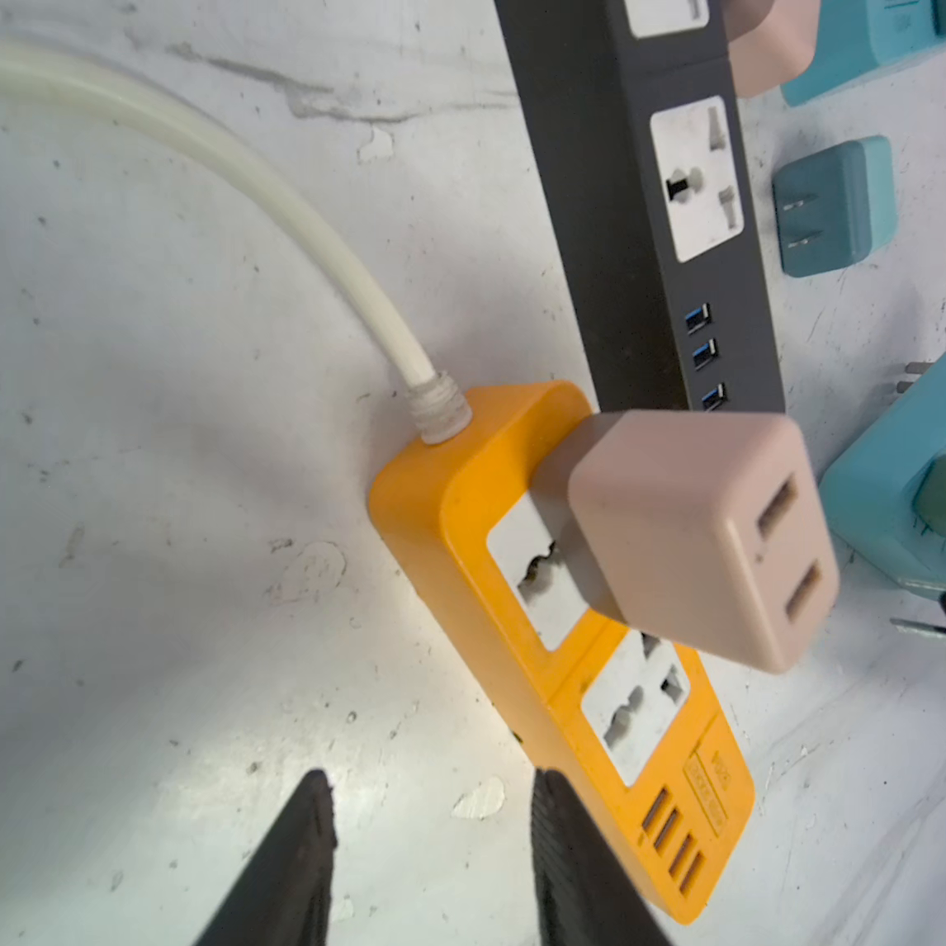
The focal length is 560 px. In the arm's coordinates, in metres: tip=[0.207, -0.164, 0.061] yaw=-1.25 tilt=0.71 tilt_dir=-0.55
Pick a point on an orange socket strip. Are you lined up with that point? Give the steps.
Orange socket strip: pixel (446, 489)
Spot straight below the gripper: (329, 712)
Error right in the picture ≈ 0.012 m
Error up in the picture ≈ 0.050 m
Picture right, in the arm's axes = (cos(yaw), sin(yaw)) = (cos(-1.25), sin(-1.25)) = (0.315, -0.949)
Picture up, in the arm's axes = (-sin(yaw), cos(yaw)) = (0.949, 0.315)
Move = error right × picture right + error up × picture up = 0.012 × (0.315, -0.949) + 0.050 × (0.949, 0.315) = (0.051, 0.004) m
New position = tip + move = (0.207, -0.164) + (0.051, 0.004) = (0.258, -0.160) m
Distance to move = √(0.051² + 0.004²) = 0.051 m
Lined up (within 0.02 m)? 0.051 ≥ 0.02, so no
